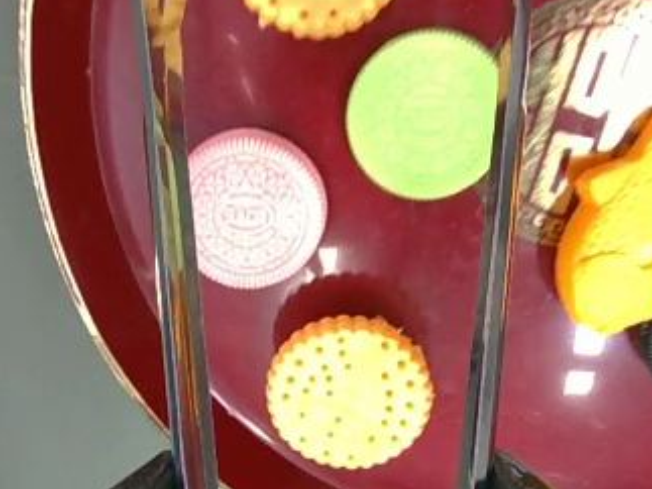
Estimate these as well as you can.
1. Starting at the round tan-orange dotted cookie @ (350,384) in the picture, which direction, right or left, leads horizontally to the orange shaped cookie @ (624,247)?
right
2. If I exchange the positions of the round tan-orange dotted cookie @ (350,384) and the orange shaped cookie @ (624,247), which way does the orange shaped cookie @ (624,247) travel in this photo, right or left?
left
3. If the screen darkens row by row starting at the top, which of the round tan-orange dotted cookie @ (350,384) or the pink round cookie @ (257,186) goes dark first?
the pink round cookie
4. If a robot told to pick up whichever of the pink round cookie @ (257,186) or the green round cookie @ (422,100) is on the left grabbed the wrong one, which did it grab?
the green round cookie
